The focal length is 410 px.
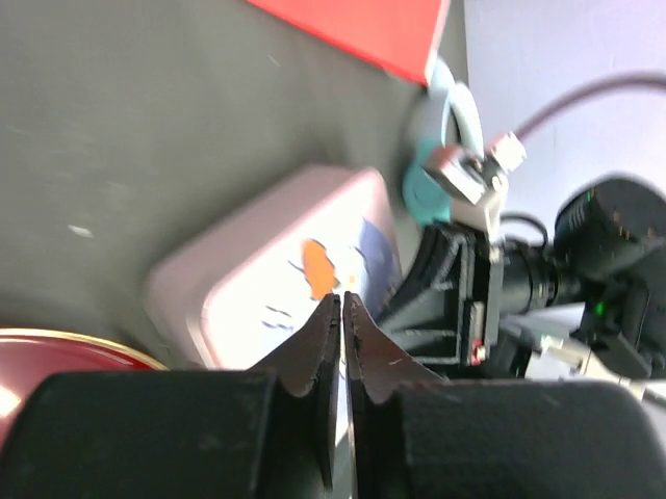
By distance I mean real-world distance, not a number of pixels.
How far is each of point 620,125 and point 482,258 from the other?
411 mm

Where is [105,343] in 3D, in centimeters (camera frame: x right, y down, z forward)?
(-11.5, 4.6, 19.9)

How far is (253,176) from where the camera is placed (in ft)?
0.942

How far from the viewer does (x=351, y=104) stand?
361 millimetres

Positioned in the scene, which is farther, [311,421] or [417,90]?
[417,90]

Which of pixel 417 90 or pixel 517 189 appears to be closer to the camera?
pixel 417 90

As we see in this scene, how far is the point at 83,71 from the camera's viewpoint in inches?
7.47

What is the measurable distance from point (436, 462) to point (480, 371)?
0.460 meters

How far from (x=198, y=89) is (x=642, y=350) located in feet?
1.176

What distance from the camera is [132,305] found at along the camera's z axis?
0.233 metres

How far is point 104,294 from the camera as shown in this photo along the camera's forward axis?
0.218 m

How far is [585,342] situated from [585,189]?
0.125 metres

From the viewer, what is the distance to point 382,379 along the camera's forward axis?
74mm

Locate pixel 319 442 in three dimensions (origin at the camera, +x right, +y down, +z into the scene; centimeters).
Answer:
(-0.3, 3.5, 7.4)

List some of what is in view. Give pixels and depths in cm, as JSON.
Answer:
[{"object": "tin", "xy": [239, 301], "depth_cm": 22.2}]

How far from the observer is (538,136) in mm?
607

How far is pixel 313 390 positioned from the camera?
0.066 m

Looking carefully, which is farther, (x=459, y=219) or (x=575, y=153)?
(x=575, y=153)
